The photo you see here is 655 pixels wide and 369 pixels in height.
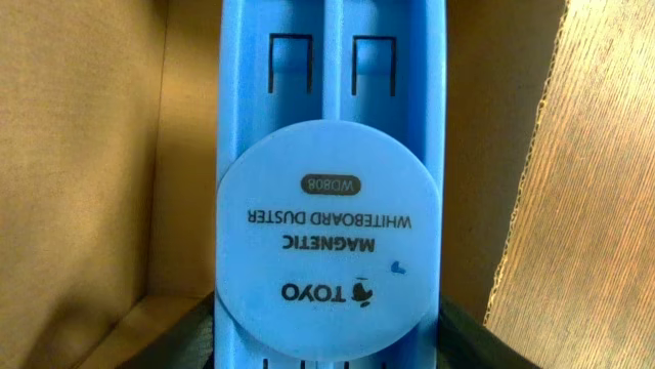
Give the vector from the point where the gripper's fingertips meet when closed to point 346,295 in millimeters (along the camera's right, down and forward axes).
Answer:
(5, -10, -23)

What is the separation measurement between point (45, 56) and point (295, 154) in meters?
0.083

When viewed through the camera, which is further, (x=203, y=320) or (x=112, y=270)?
(x=112, y=270)

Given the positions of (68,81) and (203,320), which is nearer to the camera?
(203,320)

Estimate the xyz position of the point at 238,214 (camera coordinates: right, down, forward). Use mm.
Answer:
(-19, 6, 72)

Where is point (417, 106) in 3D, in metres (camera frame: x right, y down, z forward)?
(0.021, -0.019, 0.079)

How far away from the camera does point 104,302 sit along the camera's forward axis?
14.4 centimetres

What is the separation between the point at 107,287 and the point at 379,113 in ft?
0.463

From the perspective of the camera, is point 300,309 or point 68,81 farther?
point 68,81

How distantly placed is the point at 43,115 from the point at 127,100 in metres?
0.046

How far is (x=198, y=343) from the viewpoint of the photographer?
6.9 cm

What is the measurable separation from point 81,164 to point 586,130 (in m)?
0.251

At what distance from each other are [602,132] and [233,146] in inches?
8.56

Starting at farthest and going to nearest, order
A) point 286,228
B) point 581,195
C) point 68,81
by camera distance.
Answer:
point 581,195 > point 68,81 > point 286,228

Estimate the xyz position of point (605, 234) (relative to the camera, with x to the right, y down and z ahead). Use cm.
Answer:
(17.3, 3.0, 20.5)

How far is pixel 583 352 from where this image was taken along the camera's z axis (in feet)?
0.724

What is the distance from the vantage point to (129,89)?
141 mm

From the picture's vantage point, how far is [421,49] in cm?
7.8

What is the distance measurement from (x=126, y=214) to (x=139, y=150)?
0.101 feet

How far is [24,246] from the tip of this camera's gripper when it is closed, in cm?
9.0

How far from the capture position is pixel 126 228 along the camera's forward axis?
15.5 centimetres

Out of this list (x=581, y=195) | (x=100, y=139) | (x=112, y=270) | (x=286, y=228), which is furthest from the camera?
(x=581, y=195)

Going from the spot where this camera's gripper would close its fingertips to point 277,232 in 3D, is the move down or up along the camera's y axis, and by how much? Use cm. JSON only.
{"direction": "up", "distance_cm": 2.4}

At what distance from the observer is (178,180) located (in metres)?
0.178

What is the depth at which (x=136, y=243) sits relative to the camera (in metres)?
0.167

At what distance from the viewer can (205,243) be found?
0.607ft

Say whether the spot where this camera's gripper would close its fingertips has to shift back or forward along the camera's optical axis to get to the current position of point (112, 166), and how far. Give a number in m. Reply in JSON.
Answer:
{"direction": "forward", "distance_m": 0.041}
